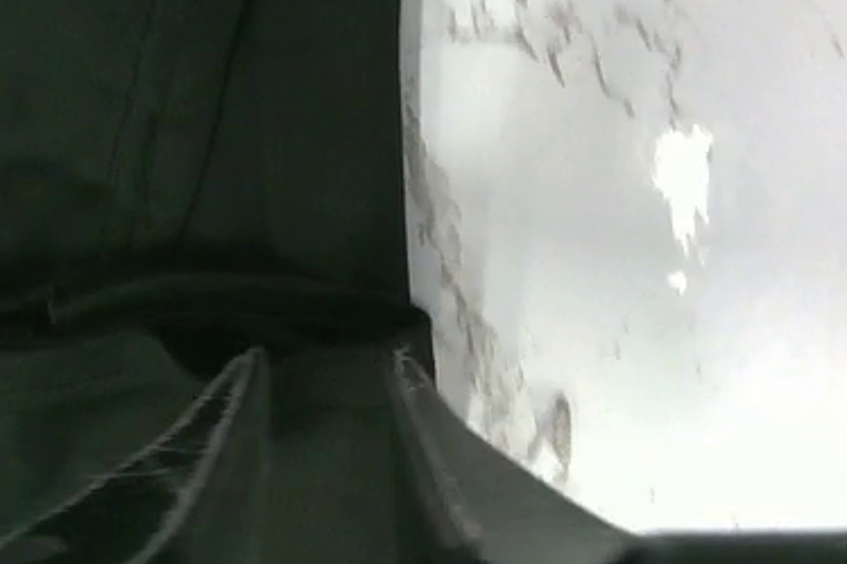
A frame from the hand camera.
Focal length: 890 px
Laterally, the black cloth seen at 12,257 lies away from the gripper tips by 3 in left.
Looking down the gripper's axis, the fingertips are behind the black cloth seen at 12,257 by 2 in.
